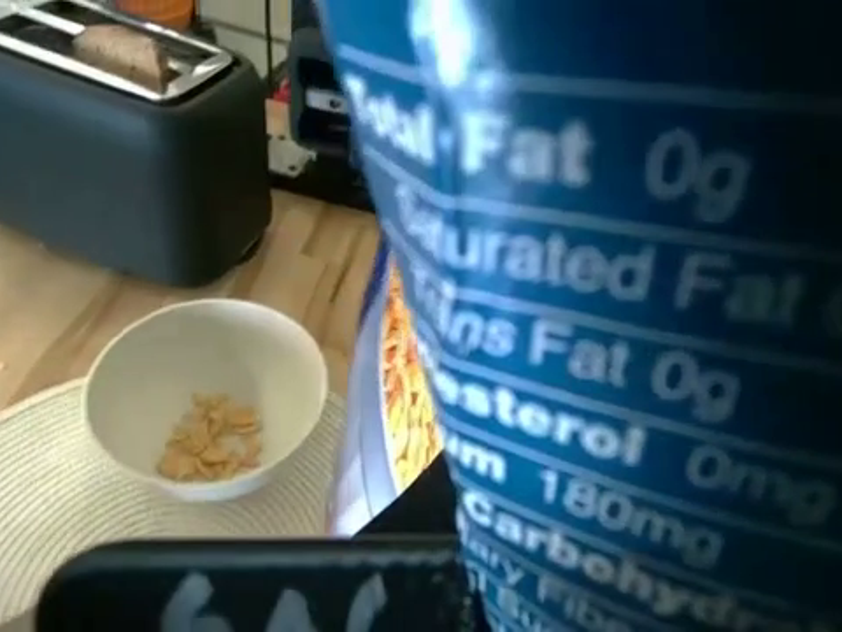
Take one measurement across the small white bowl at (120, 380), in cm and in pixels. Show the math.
Real size ~ 13.9 cm
Edge pixels: (135, 321), (279, 465)
Size in pixels = sqrt((279 - 135)**2 + (465 - 321)**2) = 204 px
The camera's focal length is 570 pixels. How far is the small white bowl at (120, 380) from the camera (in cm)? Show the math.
Distance from the camera = focal length * real size / size in pixels = 570 * 13.9 / 204 = 38.8 cm
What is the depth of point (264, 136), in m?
0.484
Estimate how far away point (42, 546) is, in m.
0.347
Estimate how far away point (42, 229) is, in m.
0.475
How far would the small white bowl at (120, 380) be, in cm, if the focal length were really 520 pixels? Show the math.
Distance from the camera = focal length * real size / size in pixels = 520 * 13.9 / 204 = 35.4 cm
